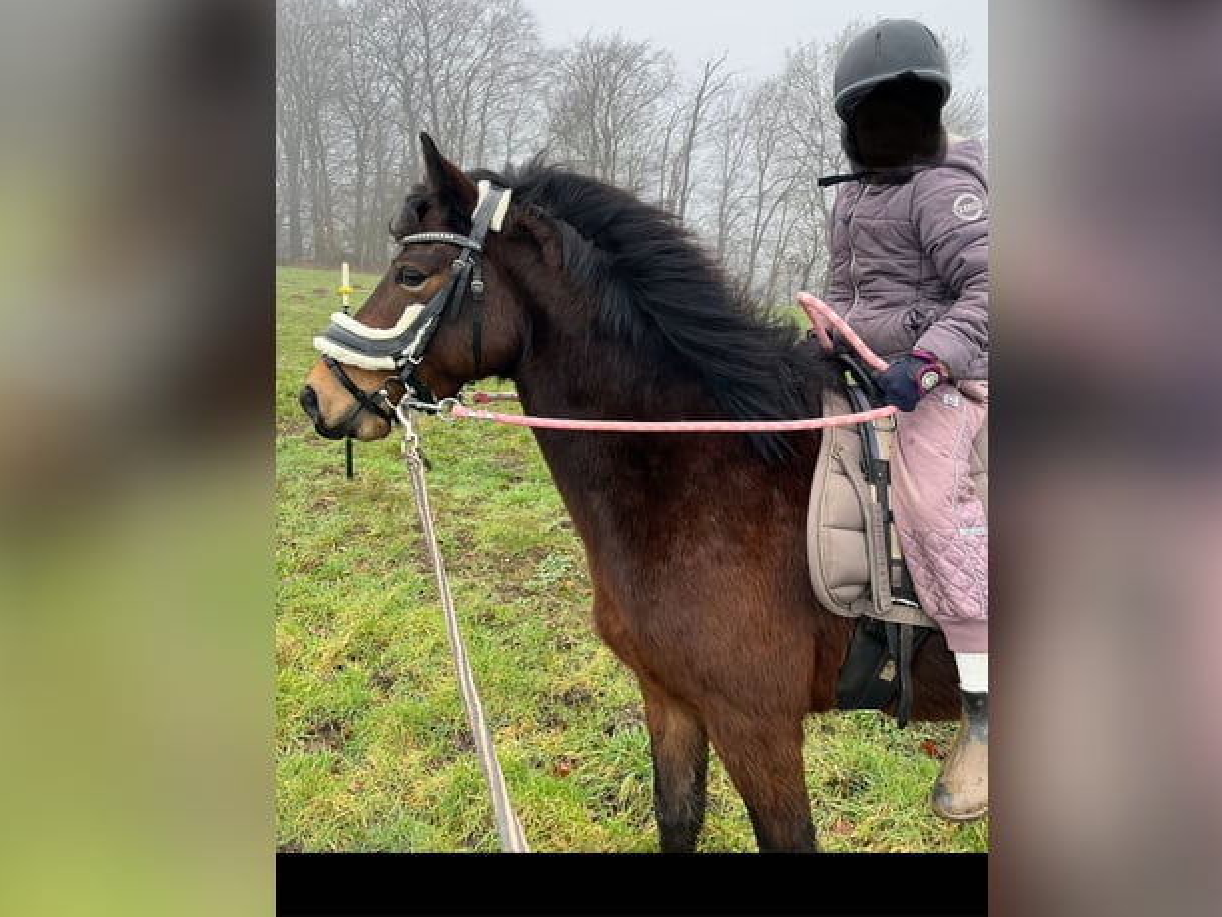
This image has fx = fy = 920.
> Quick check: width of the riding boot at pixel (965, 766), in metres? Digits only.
0.07
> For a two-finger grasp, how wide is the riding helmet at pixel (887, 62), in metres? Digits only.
0.20
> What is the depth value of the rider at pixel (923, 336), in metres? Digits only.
1.54
